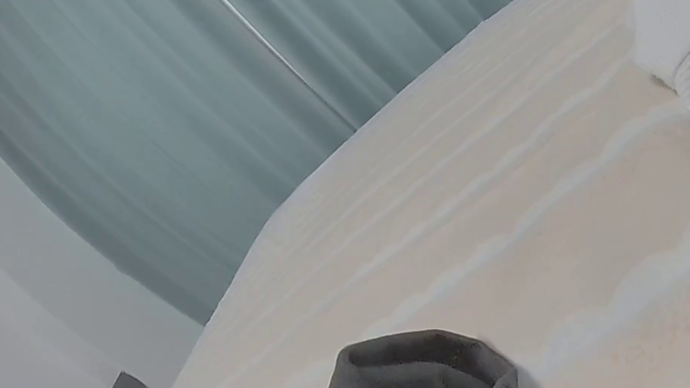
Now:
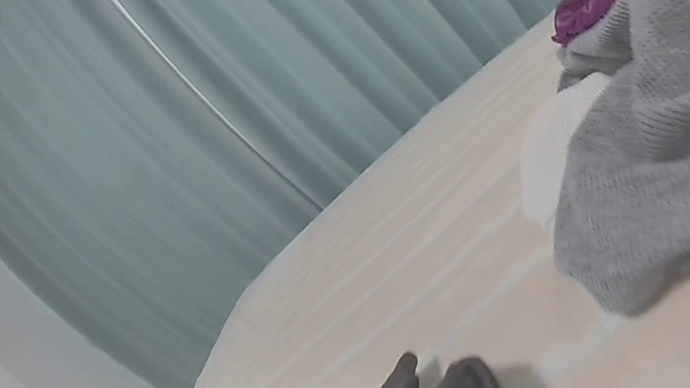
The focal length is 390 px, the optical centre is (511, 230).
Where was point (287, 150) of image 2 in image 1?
[323, 69]
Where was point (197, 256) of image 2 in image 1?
[228, 180]
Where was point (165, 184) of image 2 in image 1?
[196, 106]
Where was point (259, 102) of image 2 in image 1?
[295, 19]
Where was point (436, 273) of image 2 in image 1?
[505, 152]
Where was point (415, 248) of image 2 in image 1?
[473, 135]
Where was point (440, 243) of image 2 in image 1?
[507, 125]
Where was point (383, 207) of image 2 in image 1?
[430, 109]
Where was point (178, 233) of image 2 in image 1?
[209, 156]
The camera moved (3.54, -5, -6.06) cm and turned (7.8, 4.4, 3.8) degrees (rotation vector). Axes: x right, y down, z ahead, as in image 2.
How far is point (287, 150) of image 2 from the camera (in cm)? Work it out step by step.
Match in image 1: (323, 69)
Lens distortion: too large to triangulate
Depth by eye ≈ 127.8 cm
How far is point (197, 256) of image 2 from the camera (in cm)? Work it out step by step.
Match in image 1: (228, 180)
Lens distortion: too large to triangulate
Depth by eye ≈ 141.3 cm
